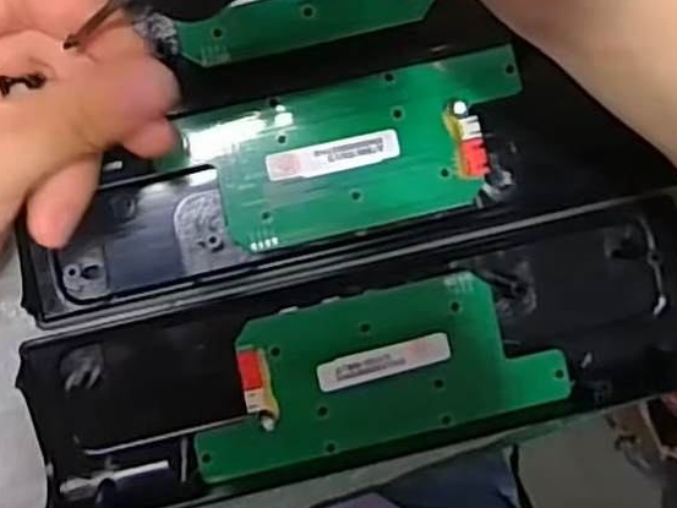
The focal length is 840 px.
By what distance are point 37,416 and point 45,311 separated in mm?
37

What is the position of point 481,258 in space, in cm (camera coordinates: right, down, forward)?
(5.3, 0.1, 32.8)

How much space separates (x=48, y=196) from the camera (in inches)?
8.71

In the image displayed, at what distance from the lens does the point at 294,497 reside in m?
0.329

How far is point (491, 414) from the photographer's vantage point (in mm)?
325

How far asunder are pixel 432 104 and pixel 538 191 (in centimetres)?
5.4

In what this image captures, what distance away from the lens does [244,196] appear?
0.304 metres

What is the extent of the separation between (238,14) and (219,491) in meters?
0.174

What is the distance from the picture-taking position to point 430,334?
315 mm

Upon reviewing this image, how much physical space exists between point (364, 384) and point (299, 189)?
0.246 ft

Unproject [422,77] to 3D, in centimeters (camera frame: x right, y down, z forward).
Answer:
(3.1, -6.5, 31.0)

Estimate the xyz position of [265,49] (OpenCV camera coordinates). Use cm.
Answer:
(-2.7, -7.5, 30.1)

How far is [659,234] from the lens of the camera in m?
0.332

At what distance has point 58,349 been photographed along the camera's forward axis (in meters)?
0.301

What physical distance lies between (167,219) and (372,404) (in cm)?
10.1

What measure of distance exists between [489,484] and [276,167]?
314 millimetres

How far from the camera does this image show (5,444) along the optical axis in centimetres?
30.2

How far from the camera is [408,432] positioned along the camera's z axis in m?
0.320
